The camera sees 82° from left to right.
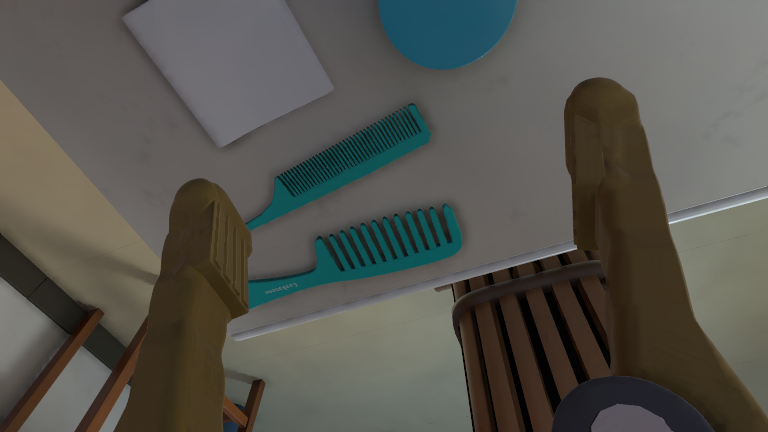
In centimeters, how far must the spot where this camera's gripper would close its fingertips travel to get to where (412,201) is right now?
17.0

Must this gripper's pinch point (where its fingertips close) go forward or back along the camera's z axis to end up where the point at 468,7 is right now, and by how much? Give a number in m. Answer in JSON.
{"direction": "forward", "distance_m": 0.055}

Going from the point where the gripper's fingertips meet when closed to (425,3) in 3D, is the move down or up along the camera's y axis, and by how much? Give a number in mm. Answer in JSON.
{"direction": "up", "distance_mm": 78}

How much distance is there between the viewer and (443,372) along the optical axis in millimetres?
1611

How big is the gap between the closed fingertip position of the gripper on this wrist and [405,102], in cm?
14.0

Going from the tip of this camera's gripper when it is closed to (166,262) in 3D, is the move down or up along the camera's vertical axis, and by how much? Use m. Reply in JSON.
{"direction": "down", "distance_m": 0.026}

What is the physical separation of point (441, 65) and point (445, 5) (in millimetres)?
25

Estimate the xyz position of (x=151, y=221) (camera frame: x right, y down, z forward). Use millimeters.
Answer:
(-169, 4, 320)

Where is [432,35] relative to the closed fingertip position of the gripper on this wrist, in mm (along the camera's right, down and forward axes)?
(20, -67, 62)

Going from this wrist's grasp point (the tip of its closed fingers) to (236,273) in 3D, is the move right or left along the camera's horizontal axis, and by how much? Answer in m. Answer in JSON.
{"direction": "left", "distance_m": 0.042}

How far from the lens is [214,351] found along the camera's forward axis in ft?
0.331

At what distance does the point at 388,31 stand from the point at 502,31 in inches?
2.00

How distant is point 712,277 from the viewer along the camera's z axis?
4.322ft

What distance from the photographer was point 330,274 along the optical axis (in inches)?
13.29

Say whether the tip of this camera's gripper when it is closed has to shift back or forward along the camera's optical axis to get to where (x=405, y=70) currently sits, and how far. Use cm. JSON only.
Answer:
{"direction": "forward", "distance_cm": 11.8}

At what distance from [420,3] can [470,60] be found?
3.4 cm

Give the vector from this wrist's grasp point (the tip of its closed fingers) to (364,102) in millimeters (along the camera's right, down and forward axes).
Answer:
(-14, -55, 130)

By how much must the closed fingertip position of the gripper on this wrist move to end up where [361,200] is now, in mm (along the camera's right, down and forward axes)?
(-18, 3, 169)

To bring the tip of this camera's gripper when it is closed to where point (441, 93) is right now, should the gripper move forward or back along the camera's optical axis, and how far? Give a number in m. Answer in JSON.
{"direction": "forward", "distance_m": 0.125}

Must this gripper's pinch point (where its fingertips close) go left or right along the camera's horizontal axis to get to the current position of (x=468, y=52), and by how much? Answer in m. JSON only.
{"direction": "right", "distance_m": 0.037}
